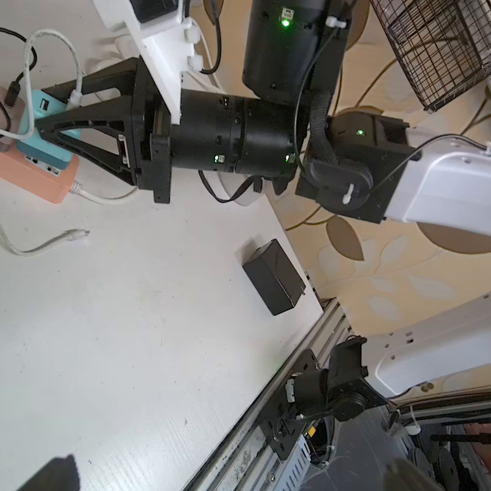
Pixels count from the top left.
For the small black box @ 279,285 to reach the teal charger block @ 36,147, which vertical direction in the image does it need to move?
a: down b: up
b
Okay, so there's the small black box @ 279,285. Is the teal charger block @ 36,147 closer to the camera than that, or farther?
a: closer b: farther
a
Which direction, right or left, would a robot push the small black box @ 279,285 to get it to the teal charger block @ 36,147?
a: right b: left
b
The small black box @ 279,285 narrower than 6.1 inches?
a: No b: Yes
b
